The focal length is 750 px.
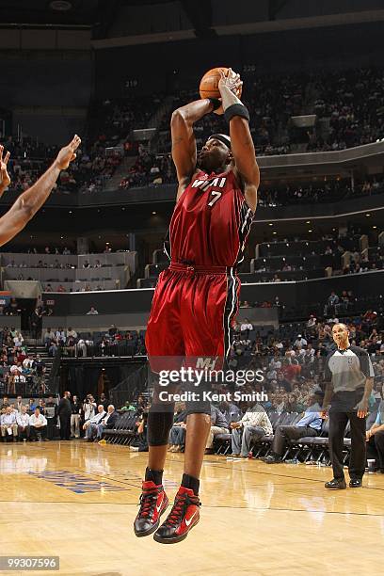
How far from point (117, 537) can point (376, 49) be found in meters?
39.7

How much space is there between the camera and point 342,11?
40.9 meters

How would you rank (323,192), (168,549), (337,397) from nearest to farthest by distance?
(168,549) < (337,397) < (323,192)

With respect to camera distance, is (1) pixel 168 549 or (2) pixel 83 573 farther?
(1) pixel 168 549

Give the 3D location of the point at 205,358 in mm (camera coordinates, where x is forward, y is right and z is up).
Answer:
(3982, 72, -372)

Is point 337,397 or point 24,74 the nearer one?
point 337,397

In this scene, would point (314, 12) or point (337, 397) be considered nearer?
point (337, 397)

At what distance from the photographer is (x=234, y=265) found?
14.1 ft

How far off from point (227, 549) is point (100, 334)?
92.4ft

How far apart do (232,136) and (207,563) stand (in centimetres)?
270

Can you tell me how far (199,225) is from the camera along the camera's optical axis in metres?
4.11

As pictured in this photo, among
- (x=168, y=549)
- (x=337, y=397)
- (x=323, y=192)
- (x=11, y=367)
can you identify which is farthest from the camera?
(x=323, y=192)

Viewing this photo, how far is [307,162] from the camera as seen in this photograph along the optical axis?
36156 mm

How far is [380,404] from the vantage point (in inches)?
452

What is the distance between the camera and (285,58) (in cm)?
4259

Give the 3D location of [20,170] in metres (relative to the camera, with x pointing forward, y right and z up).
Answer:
(39.97, -9.14, 6.23)

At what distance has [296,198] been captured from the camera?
36.4m

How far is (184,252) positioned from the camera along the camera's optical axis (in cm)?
419

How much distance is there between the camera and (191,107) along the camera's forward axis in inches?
164

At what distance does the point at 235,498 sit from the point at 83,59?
40.9 meters

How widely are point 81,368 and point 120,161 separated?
14.7 meters

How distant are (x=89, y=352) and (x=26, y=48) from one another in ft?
75.8

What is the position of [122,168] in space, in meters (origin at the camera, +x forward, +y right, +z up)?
(41.03, -3.78, 6.55)
